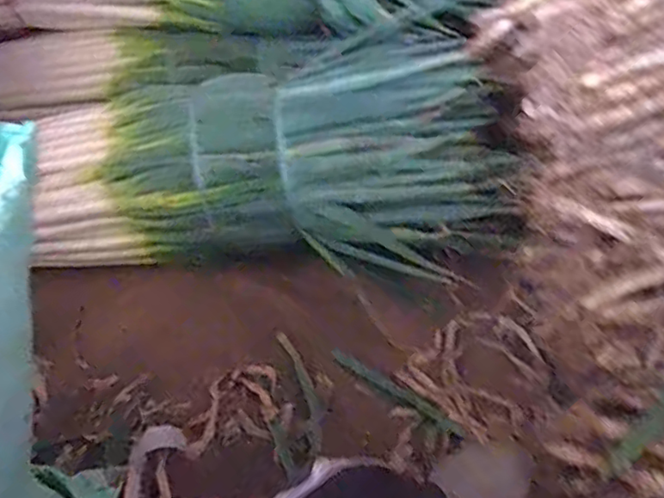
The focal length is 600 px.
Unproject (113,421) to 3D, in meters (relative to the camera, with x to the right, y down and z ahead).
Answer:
(-0.314, 0.246, 0.852)

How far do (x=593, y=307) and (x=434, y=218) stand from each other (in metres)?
0.240

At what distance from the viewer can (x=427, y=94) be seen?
889 millimetres

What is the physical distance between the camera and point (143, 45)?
1.113 m

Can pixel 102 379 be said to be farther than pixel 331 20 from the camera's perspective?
No

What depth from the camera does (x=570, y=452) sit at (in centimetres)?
75.0

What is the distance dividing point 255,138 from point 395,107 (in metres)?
0.212

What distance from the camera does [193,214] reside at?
2.893 feet

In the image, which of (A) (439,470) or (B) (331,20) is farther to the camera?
(B) (331,20)

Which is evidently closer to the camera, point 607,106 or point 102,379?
point 607,106

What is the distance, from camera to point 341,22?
3.616 feet

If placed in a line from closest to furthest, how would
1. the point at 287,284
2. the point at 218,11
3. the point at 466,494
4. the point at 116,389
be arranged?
the point at 466,494
the point at 116,389
the point at 287,284
the point at 218,11

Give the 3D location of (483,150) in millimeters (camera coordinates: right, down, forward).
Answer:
(221, -145, 887)

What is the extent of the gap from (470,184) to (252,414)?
17.72 inches

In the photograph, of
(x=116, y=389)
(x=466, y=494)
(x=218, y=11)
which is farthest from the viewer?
(x=218, y=11)

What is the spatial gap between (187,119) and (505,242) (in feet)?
1.729

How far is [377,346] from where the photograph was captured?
0.932 m

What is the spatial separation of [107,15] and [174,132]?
1.254 ft

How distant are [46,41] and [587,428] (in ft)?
3.664

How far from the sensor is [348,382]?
861mm

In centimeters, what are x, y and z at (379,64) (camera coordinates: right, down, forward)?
(7.3, -28.6, 92.2)

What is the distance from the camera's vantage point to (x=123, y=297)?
952 mm

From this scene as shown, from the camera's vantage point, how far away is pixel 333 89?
897 millimetres
